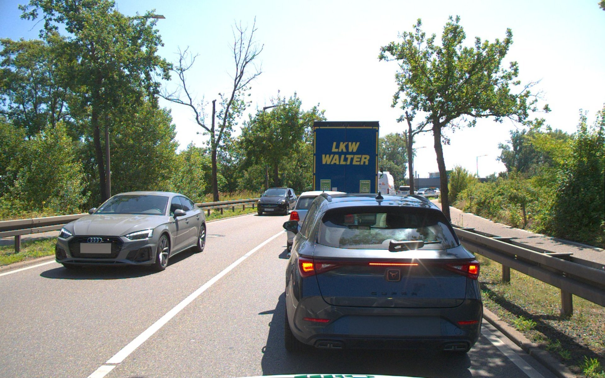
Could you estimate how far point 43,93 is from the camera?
42.3 meters

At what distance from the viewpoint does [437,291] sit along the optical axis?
385 centimetres

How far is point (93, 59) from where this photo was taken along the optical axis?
1511 cm

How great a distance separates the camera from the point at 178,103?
86.5 ft

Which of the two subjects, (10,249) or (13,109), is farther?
(13,109)

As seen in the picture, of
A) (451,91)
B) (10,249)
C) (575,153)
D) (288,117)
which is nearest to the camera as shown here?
(10,249)

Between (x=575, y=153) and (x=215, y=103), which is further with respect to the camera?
(x=215, y=103)

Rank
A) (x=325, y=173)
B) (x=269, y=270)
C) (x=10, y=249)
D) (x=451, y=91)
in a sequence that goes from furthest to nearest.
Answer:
1. (x=325, y=173)
2. (x=451, y=91)
3. (x=10, y=249)
4. (x=269, y=270)

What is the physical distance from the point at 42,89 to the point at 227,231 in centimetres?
3100

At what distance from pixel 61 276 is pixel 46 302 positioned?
7.11ft

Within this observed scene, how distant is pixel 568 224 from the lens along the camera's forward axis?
13478mm

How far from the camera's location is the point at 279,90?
40.7 meters

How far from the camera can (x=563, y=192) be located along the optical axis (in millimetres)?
13806

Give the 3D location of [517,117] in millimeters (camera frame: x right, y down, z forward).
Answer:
(5733, -1780, 13905)

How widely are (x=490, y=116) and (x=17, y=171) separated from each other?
25686mm

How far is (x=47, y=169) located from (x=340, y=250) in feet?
78.6

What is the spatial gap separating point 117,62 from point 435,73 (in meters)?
9.41

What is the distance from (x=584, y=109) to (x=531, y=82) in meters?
1.62

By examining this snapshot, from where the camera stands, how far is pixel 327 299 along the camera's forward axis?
388 cm

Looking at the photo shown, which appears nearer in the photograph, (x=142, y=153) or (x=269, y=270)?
(x=269, y=270)

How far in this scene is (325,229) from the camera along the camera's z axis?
14.1ft

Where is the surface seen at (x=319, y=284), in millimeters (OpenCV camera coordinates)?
(89, 732, 3960)

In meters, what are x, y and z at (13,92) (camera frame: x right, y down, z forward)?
(-22.07, -6.71, 38.16)
